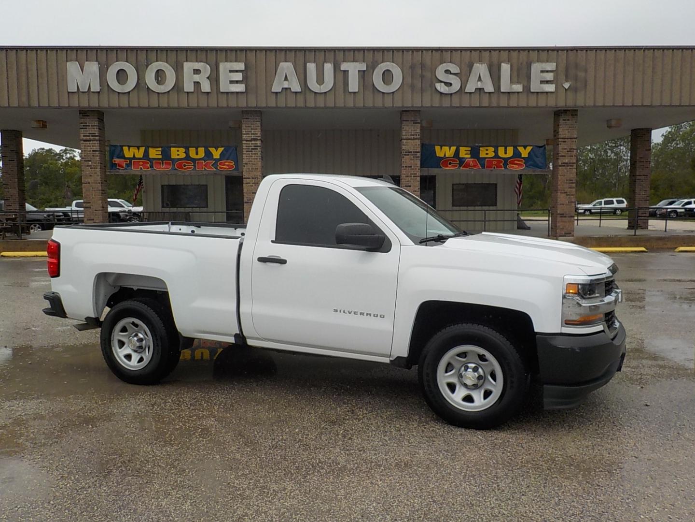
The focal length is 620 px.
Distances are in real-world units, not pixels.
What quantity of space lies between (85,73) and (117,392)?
1439 cm

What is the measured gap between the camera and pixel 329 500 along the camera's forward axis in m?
3.53

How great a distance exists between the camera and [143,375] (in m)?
5.61

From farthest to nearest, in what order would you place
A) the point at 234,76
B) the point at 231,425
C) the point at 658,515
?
1. the point at 234,76
2. the point at 231,425
3. the point at 658,515

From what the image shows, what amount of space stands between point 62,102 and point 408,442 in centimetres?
1665

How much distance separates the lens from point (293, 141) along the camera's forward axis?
2350cm

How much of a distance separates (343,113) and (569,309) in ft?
51.8

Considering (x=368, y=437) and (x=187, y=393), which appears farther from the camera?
(x=187, y=393)

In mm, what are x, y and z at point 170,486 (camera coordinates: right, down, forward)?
(-1062, 1348, 3709)

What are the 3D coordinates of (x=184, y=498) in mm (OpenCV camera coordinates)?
(-936, 1364, 3561)

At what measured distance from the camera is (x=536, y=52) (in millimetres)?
17531

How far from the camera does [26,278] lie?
1305cm

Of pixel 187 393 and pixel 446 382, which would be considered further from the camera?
pixel 187 393

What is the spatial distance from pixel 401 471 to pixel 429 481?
0.68 feet

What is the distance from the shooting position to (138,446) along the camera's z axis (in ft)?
14.0

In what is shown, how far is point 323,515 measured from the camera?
132 inches

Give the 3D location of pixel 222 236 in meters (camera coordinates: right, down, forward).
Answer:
(-1.10, -0.22, 5.46)

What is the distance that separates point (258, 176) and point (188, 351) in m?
12.0

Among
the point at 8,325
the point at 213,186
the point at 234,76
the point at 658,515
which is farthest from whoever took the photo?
the point at 213,186

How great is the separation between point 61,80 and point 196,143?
21.4 feet

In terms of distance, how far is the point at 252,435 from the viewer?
14.7 feet

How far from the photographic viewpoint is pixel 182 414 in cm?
492

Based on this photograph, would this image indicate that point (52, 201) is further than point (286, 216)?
Yes
